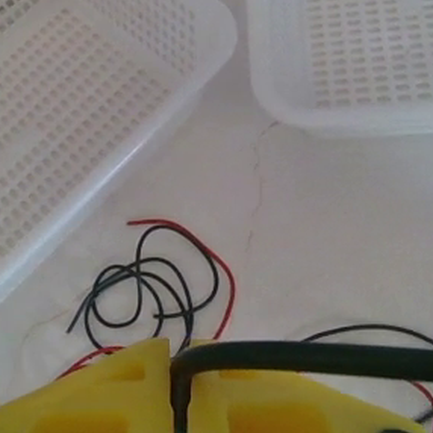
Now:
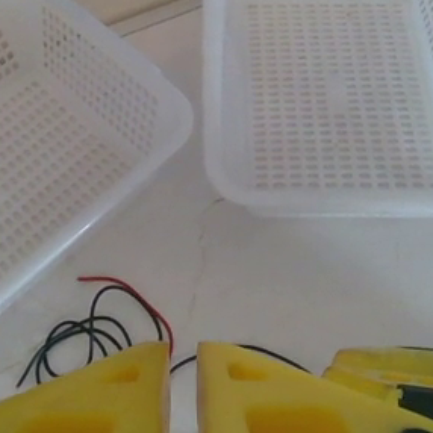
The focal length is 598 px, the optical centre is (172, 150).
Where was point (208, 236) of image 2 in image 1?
[264, 165]
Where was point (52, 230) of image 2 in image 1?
[93, 169]
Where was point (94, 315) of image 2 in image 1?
[141, 258]
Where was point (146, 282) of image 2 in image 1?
[197, 219]
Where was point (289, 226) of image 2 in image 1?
[357, 148]
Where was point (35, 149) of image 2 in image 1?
[70, 81]
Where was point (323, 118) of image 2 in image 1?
[392, 21]
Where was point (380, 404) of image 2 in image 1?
on the gripper
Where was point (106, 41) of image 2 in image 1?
out of view
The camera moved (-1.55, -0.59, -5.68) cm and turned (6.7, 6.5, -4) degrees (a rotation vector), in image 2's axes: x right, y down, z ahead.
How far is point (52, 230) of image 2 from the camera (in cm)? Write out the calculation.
Same point in image 1: (93, 169)
Lens distortion: small
Corrected for the turn = (93, 169) rotated by (-6.7, -6.5, 4) degrees = (18, 233)
Shift in x = 18 − 52 = -34 px
Pixels from centre = 18 − 172 = -154 px
Depth = (focal length × move right − pixels from centre × move ahead) ÷ shift = (598 × (-1.55) − (-154) × (-5.68)) ÷ (-34) = (-926.9 − 874.72) ÷ (-34) = -1801.62 ÷ (-34) = 53.0 cm
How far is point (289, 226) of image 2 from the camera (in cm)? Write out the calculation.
Same point in image 1: (357, 148)
Lens distortion: small
Corrected for the turn = (357, 148) rotated by (-6.7, -6.5, 4) degrees = (283, 228)
Shift in x = 283 − 289 = -6 px, too small to triangulate
Depth by eye ≈ 53.5 cm
